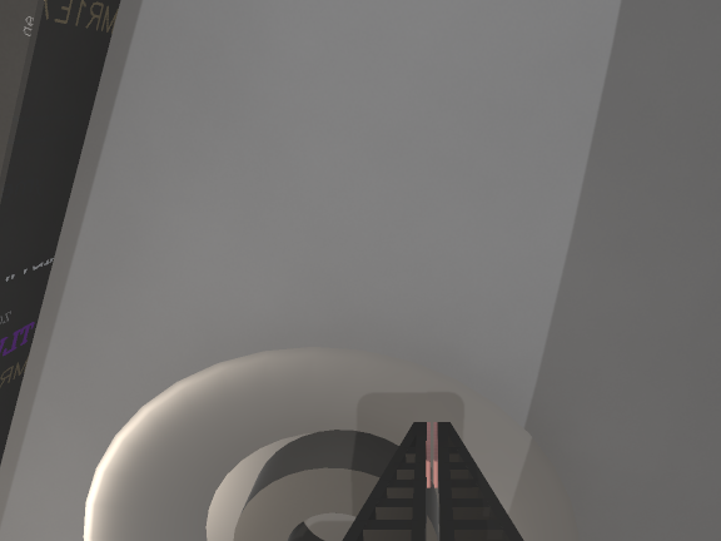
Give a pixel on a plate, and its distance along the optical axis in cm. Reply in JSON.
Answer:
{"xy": [272, 402], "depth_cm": 16.8}

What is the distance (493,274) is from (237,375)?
3.28 inches

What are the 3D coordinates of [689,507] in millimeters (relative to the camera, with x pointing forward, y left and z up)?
(175, -117, -85)

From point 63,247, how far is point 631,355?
7.12 inches

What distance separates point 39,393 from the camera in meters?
0.191

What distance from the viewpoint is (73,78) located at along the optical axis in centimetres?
14.4

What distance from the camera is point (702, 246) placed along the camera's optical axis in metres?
0.147

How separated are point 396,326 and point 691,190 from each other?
0.097 m

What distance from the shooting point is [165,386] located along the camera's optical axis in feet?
0.603

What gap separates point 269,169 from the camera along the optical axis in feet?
0.515

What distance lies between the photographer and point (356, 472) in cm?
15.7

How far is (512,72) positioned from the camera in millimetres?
140

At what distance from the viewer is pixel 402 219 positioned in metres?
0.156

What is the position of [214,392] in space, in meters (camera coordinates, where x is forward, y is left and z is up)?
(0.166, 0.044, -0.037)
